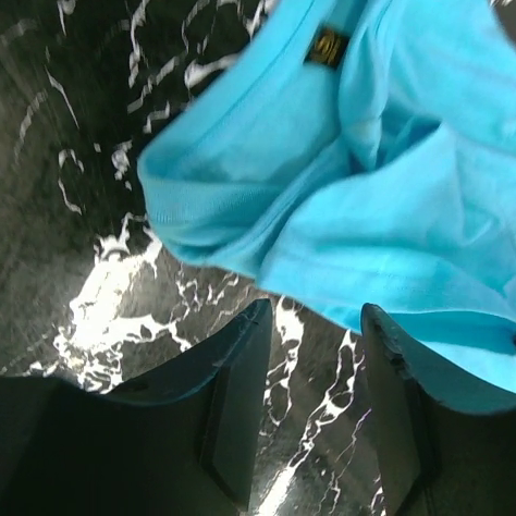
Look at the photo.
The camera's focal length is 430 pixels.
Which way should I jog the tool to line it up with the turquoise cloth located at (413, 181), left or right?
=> Right
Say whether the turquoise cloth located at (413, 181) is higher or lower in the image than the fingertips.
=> Higher
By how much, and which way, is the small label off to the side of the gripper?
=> Right: 4 millimetres
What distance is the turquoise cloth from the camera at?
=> Approximately 206 millimetres
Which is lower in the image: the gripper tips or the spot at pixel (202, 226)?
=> The gripper tips
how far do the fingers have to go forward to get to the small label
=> Approximately 104 millimetres
